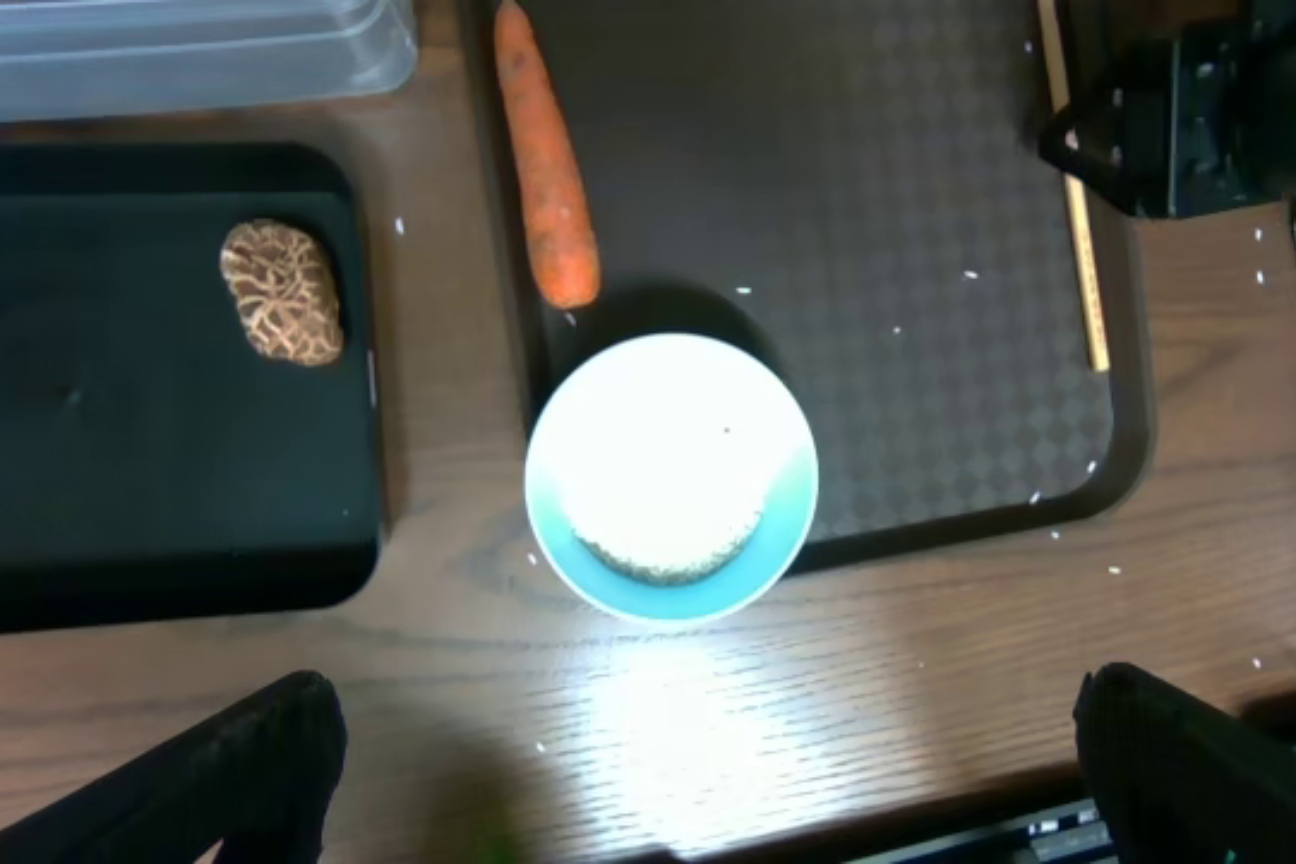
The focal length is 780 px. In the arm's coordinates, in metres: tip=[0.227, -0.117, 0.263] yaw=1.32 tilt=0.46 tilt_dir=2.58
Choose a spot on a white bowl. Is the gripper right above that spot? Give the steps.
White bowl: pixel (670, 476)
Spot straight below the gripper: (623, 494)
Gap right in the image ≈ 0.022 m
Gap up in the image ≈ 0.008 m
Image right, in the arm's axes = (cos(yaw), sin(yaw)) = (cos(1.32), sin(1.32)) = (0.248, 0.969)
Image up, in the arm's axes = (-sin(yaw), cos(yaw)) = (-0.969, 0.248)
Move = gap right × image right + gap up × image up = 0.022 × (0.248, 0.969) + 0.008 × (-0.969, 0.248) = (-0.002, 0.023) m
Goal = tip + move = (0.227, -0.117) + (-0.002, 0.023) = (0.225, -0.094) m
Length of the move = √((-0.002)² + 0.023²) = 0.023 m
Lined up (within 0.02 m)? 0.023 ≥ 0.02, so no
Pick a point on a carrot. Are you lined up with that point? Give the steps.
Carrot: pixel (548, 169)
Spot straight below the gripper: (623, 494)
Gap right in the image ≈ -0.033 m
Gap up in the image ≈ 0.140 m
Image right, in the arm's axes = (cos(yaw), sin(yaw)) = (cos(1.32), sin(1.32)) = (0.248, 0.969)
Image up, in the arm's axes = (-sin(yaw), cos(yaw)) = (-0.969, 0.248)
Move = gap right × image right + gap up × image up = -0.033 × (0.248, 0.969) + 0.140 × (-0.969, 0.248) = (-0.144, 0.003) m
Goal = tip + move = (0.227, -0.117) + (-0.144, 0.003) = (0.083, -0.114) m
Length of the move = √((-0.144)² + 0.003²) = 0.144 m
Lined up (within 0.02 m)? 0.144 ≥ 0.02, so no
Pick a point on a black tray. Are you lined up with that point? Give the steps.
Black tray: pixel (80, 478)
Spot straight below the gripper: (623, 494)
Gap right in the image ≈ -0.233 m
Gap up in the image ≈ 0.006 m
Image right, in the arm's axes = (cos(yaw), sin(yaw)) = (cos(1.32), sin(1.32)) = (0.248, 0.969)
Image up, in the arm's axes = (-sin(yaw), cos(yaw)) = (-0.969, 0.248)
Move = gap right × image right + gap up × image up = -0.233 × (0.248, 0.969) + 0.006 × (-0.969, 0.248) = (-0.064, -0.224) m
Goal = tip + move = (0.227, -0.117) + (-0.064, -0.224) = (0.163, -0.341) m
Length of the move = √((-0.064)² + (-0.224)²) = 0.233 m
Lined up (within 0.02 m)? 0.233 ≥ 0.02, so no
